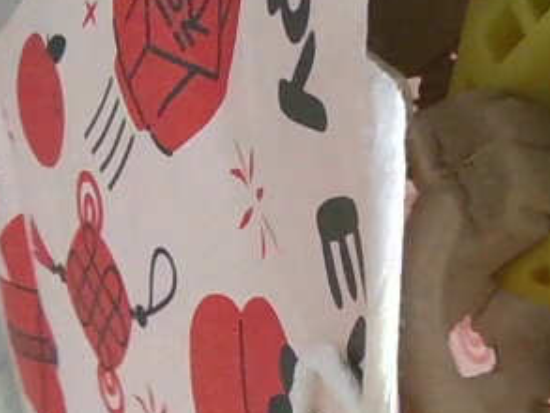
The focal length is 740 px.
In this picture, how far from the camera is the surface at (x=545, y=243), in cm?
About 13 cm.
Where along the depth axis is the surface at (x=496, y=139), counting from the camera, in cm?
Approximately 13 cm.
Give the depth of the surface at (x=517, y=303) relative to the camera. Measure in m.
Roughly 0.14 m.
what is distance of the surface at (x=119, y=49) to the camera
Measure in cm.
About 17 cm from the camera.
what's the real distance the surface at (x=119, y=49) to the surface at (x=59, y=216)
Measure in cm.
Close to 7 cm.
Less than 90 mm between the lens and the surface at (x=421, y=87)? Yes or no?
no
